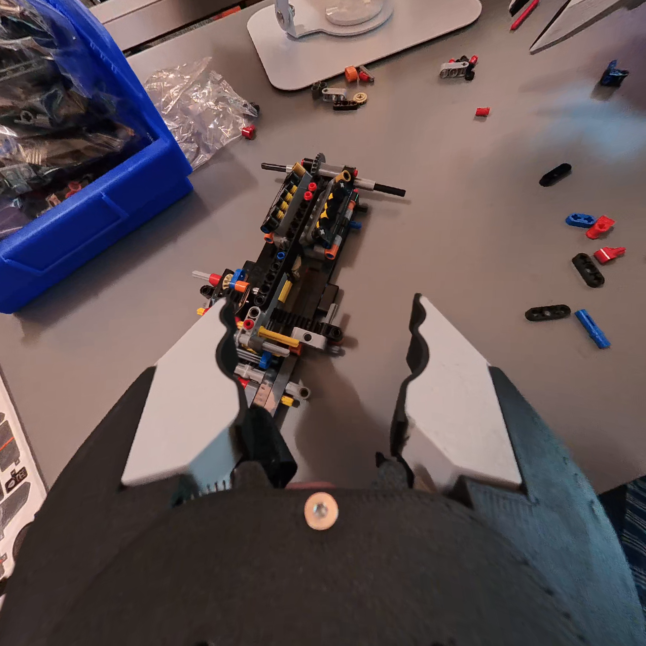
distance from camera to the blue bin @ [105, 209]: 7.8 inches.
sensor-to-table @ [437, 244] distance: 7.7 inches.
camera-to-lego chassis @ [300, 265] distance: 7.8 inches.
line length the spot at [356, 99] to the lego chassis @ [300, 265]: 7.2 inches.
foreground pick, the spot at [414, 411] vs the spot at [111, 400]: The spot at [414, 411].
distance the blue bin @ [105, 209] to the table @ [437, 244]: 9.6 inches.
